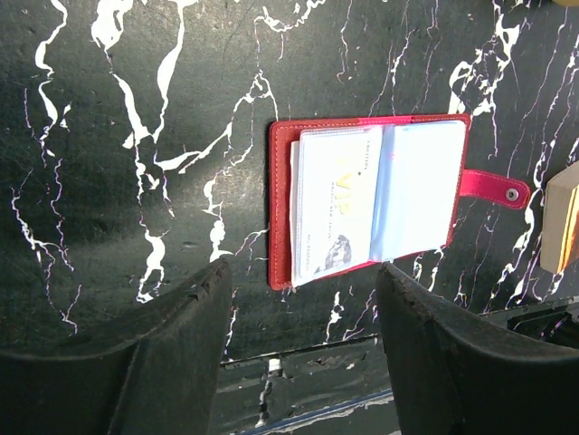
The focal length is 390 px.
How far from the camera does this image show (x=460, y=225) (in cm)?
32.0

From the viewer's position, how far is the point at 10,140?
164mm

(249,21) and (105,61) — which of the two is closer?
(105,61)

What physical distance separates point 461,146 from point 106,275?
0.238 m

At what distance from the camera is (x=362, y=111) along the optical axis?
237 mm

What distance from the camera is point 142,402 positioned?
0.236 feet

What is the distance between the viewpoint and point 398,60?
236 millimetres

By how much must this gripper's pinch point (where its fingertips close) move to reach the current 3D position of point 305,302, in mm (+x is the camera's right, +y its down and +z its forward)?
(6, 39, 120)

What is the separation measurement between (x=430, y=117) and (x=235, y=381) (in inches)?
8.75

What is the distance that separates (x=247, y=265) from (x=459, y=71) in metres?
0.193

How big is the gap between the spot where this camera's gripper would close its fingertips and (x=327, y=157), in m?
0.095

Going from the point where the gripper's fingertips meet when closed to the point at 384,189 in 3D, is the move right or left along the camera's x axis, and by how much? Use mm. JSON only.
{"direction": "right", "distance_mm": 57}

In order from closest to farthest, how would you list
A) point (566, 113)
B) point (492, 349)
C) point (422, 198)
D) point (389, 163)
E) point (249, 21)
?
1. point (492, 349)
2. point (249, 21)
3. point (389, 163)
4. point (422, 198)
5. point (566, 113)

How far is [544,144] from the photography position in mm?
337

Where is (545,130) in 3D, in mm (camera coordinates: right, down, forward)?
(225, -77, 331)

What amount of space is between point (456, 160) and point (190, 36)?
0.192 meters

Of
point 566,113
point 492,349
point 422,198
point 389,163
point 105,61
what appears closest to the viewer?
point 492,349

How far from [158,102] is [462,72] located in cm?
20.2

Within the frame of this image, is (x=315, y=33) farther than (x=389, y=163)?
No

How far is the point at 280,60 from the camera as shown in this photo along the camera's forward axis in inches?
8.00

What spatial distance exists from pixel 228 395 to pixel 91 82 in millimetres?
208

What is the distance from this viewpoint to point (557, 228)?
14.55 inches

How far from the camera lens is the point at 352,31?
0.216 meters

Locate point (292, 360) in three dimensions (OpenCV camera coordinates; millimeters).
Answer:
(3, 104, 284)

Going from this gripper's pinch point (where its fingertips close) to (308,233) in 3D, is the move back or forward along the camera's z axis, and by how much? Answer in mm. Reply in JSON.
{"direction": "forward", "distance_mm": 87}

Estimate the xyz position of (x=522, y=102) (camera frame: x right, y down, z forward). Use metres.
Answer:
(0.187, -0.092, 0.304)

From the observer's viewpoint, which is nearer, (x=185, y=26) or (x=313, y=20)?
(x=185, y=26)
